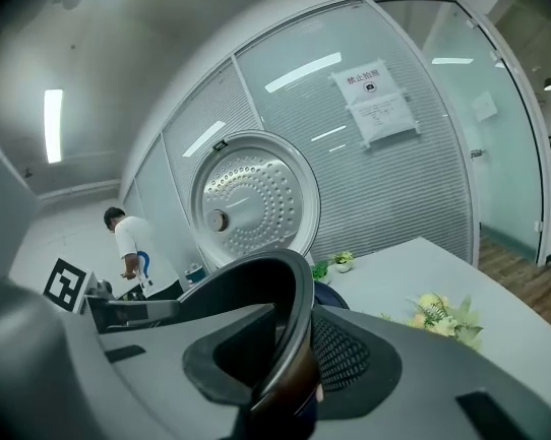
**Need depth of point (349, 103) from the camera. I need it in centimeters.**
67.8

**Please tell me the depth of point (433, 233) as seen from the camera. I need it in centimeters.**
62.5

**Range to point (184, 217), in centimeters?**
148.1

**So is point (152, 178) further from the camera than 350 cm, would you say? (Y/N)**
N

